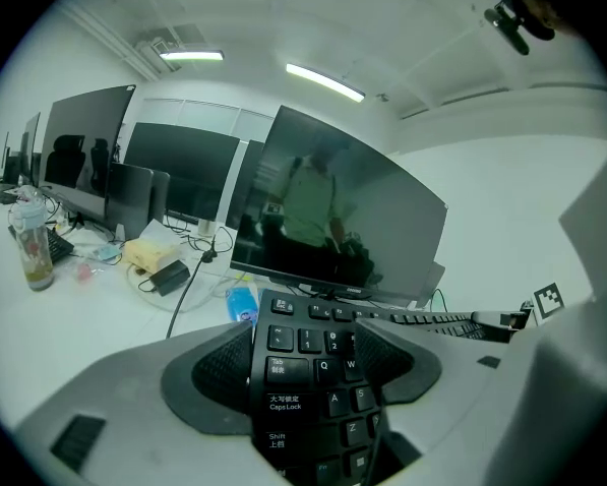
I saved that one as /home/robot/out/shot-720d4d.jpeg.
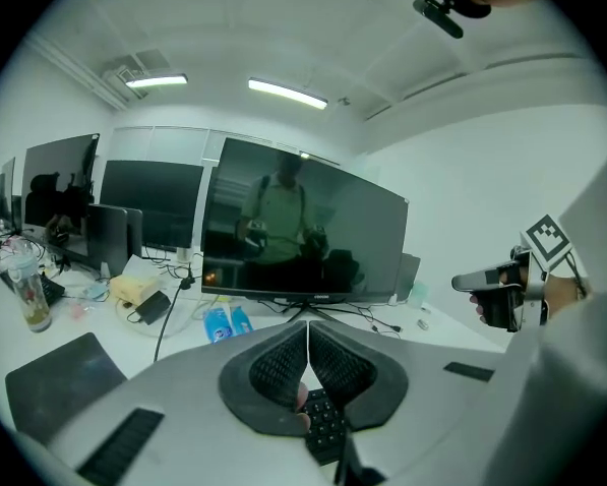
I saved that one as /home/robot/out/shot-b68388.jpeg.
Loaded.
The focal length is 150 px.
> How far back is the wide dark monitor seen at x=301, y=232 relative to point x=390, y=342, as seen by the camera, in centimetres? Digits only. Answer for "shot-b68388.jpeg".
30.6
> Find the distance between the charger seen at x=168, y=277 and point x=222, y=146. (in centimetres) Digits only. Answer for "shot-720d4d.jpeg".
53.0
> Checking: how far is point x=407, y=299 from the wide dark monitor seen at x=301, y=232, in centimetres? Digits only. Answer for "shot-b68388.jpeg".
71.8
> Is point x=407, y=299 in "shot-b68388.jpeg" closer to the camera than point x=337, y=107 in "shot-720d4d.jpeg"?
yes
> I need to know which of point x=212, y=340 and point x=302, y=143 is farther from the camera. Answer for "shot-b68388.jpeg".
point x=302, y=143
